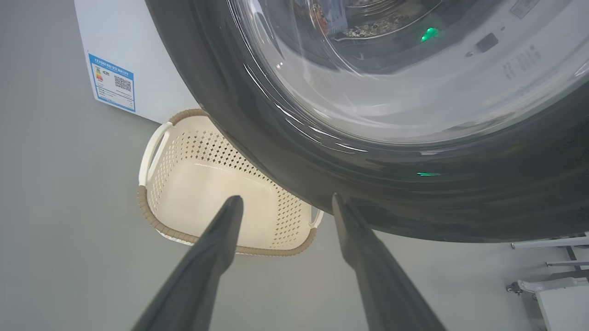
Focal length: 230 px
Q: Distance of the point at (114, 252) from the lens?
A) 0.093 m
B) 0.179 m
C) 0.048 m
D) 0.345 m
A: D) 0.345 m
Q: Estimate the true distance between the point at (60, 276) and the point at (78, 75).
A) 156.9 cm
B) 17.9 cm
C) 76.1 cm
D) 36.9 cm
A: D) 36.9 cm
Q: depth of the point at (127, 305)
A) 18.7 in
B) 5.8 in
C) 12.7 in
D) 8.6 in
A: C) 12.7 in
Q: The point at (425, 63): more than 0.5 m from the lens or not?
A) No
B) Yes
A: A) No
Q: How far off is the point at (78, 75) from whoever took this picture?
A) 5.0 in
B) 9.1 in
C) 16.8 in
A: C) 16.8 in
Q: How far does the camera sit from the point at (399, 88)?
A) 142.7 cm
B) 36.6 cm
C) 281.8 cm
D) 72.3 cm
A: B) 36.6 cm
